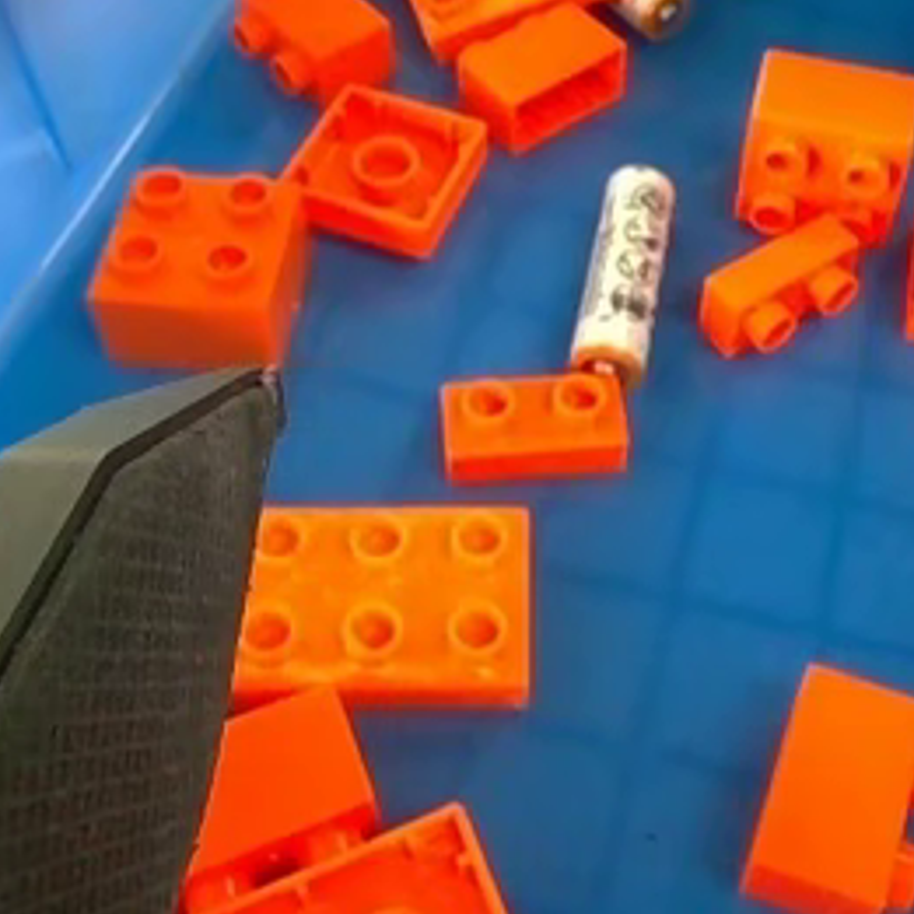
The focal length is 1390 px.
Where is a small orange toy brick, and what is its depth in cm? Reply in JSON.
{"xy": [831, 863], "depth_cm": 18.1}
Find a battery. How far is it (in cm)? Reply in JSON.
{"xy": [614, 323], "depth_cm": 23.6}
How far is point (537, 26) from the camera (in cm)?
28.1
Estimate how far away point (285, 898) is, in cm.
17.5
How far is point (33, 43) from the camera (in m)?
0.237
